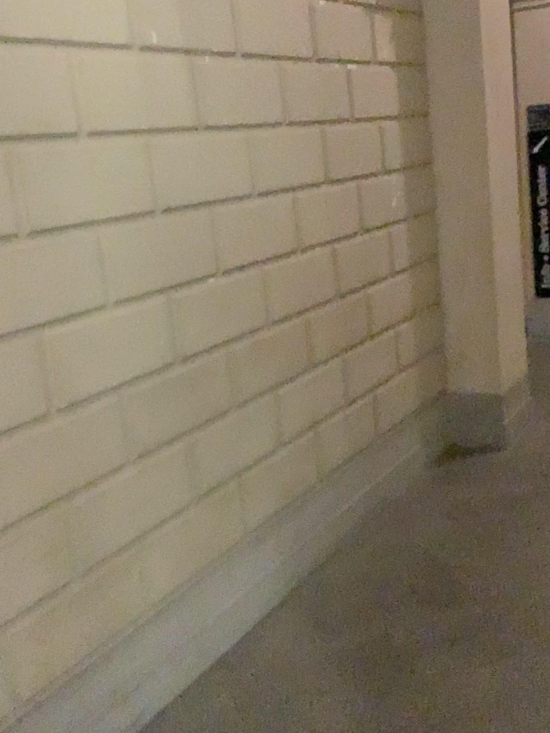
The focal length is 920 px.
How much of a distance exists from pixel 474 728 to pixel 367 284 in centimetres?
241

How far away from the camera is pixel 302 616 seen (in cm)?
393

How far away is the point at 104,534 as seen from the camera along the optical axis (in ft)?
10.3

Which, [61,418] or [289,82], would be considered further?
[289,82]

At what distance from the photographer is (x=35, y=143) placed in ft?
9.12

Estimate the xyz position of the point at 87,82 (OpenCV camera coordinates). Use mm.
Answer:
(-605, -916, 2959)

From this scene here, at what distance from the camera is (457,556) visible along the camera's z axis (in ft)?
14.1

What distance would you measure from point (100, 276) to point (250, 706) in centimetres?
162

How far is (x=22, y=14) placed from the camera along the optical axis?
2.71 meters

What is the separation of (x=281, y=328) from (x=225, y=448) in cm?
65

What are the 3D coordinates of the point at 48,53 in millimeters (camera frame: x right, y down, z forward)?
(-693, -962, 2808)

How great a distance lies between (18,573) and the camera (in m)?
2.80

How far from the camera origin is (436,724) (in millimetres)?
3122

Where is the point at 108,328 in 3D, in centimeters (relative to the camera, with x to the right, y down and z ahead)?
(-56, -13, 310)

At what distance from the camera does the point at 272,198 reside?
157 inches

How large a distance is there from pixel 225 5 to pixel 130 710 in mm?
2687

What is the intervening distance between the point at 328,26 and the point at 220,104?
108 cm

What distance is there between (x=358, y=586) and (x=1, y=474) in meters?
1.96

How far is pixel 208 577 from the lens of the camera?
3.70 m
